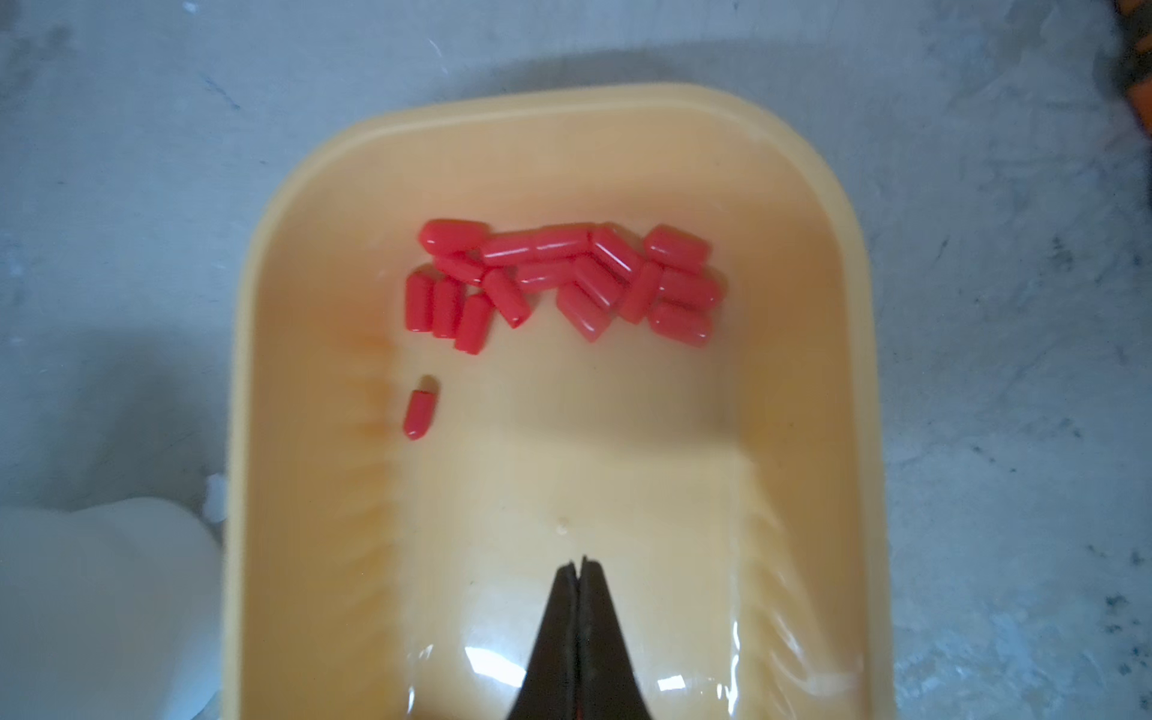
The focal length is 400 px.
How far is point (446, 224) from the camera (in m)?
0.150
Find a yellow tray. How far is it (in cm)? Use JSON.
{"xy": [686, 463], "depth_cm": 15.4}
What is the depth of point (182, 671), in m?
0.155
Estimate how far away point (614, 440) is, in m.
0.159
